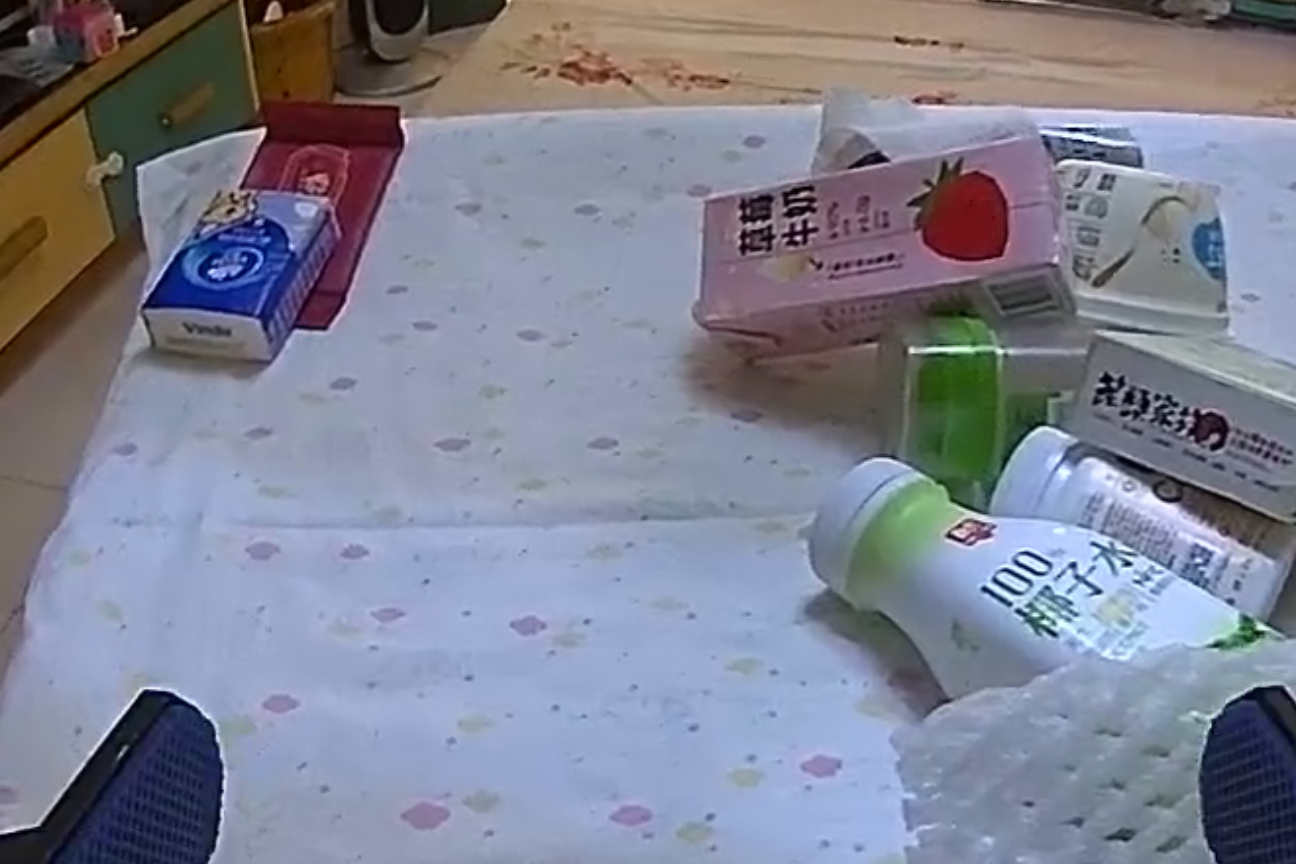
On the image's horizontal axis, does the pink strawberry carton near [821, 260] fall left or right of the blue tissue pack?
right

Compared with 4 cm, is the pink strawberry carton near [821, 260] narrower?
Nope

